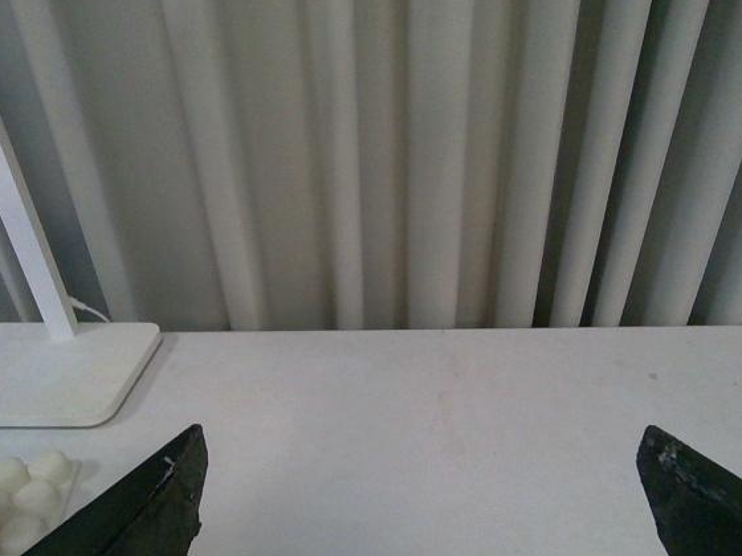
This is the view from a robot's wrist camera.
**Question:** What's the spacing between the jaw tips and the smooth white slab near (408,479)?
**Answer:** about 12.8 in

